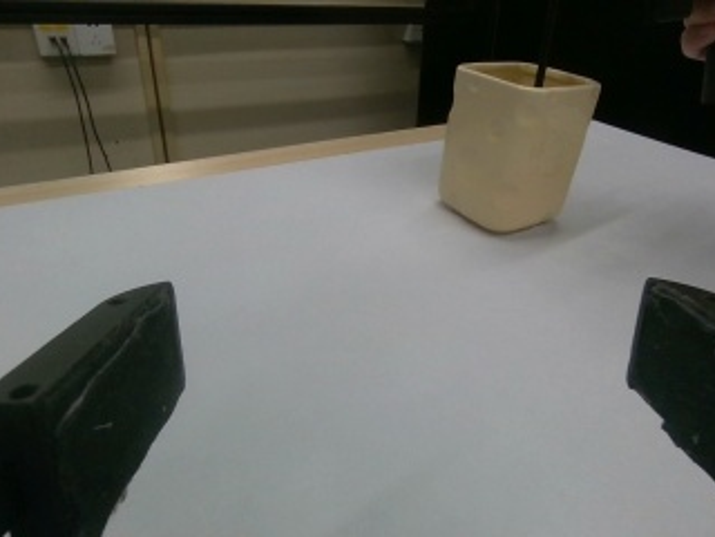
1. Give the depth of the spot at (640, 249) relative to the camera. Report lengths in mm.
I'd estimate 365 millimeters.
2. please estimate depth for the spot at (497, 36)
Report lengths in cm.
Somewhere near 133.9 centimeters.
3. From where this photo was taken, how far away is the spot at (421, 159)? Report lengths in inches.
Its depth is about 19.6 inches.
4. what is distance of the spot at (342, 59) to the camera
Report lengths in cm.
About 164.6 centimeters from the camera.
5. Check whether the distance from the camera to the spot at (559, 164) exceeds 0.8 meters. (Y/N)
N
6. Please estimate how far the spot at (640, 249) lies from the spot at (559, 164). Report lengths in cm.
~9.2 centimeters
